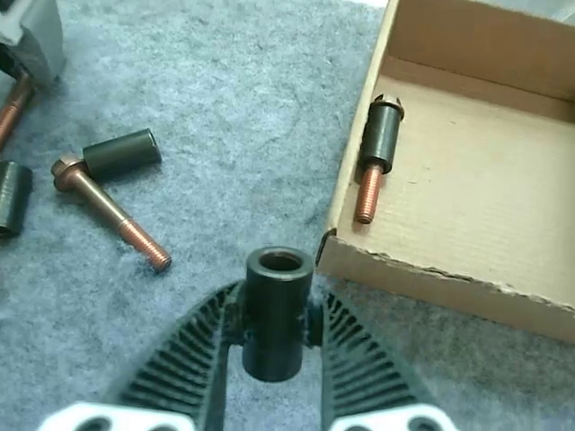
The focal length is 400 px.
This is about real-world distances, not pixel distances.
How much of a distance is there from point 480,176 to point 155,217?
17.7cm

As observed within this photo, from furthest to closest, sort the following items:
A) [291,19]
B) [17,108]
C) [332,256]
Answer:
[291,19] > [17,108] > [332,256]

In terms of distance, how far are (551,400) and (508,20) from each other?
192 millimetres

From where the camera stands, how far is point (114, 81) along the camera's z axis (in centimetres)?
23.7

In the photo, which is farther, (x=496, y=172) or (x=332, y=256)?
(x=496, y=172)

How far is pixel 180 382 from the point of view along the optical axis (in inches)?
3.34

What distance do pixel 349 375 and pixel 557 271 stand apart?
169mm

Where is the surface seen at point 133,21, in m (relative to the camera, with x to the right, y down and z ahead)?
(-0.105, -0.124, 0.259)

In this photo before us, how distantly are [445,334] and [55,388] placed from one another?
6.83 inches

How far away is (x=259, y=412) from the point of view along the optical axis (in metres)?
0.173

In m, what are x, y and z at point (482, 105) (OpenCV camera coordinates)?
(0.112, -0.067, 0.248)

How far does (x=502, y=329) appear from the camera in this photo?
19.4 centimetres

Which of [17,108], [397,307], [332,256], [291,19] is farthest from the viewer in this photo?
[291,19]

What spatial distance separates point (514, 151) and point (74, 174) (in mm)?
238

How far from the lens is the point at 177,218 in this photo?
0.206m

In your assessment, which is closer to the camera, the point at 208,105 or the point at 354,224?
the point at 354,224

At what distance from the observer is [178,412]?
0.079 metres

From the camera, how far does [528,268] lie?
0.679 ft

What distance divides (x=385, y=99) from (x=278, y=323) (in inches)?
5.97

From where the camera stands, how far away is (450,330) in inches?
7.57

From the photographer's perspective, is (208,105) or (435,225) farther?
(208,105)

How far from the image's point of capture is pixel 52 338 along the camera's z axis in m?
0.179

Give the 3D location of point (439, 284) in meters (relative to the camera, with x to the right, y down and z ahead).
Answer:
(0.057, 0.027, 0.163)
